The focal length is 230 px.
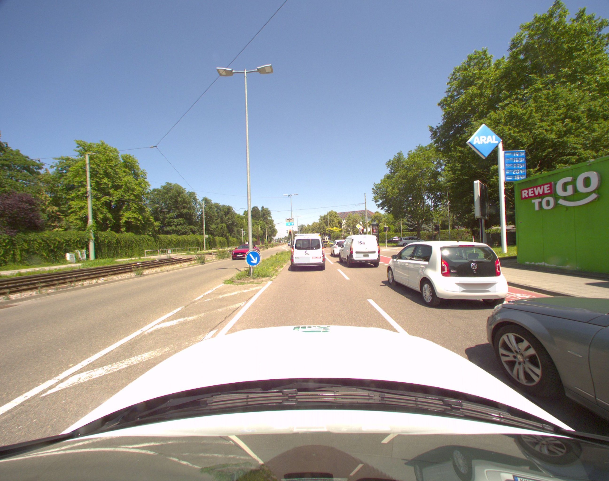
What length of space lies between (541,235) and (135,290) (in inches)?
623

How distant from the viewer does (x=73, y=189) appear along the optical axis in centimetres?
3111

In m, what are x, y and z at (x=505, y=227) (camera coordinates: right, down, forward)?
(11.97, -0.70, 13.85)

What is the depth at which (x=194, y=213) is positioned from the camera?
48.0 m

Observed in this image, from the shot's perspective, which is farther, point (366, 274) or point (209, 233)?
point (209, 233)

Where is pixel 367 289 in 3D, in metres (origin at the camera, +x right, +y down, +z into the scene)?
(1.79, 1.52, 7.01)

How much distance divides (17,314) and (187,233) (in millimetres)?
45495

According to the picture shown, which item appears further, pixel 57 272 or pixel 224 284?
pixel 57 272

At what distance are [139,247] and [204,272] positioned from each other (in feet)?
77.5

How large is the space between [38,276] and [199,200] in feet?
126

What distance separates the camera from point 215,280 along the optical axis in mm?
9282

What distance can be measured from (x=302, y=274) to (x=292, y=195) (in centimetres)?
2685

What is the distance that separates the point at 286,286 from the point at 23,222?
922 inches

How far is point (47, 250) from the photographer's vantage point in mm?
18948

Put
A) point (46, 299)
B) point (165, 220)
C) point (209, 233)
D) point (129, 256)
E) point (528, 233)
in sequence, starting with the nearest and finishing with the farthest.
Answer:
point (46, 299)
point (528, 233)
point (129, 256)
point (165, 220)
point (209, 233)

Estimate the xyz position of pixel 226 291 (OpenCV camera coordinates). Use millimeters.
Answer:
(-2523, 1602, 7025)

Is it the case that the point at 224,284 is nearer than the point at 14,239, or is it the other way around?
the point at 224,284

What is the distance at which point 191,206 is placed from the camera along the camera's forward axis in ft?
157

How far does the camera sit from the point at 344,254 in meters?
13.9

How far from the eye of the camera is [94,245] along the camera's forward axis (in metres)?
23.0

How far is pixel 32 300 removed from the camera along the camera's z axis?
7.08 metres

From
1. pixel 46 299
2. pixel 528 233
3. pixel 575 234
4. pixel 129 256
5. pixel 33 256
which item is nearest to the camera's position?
pixel 46 299

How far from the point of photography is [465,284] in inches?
190
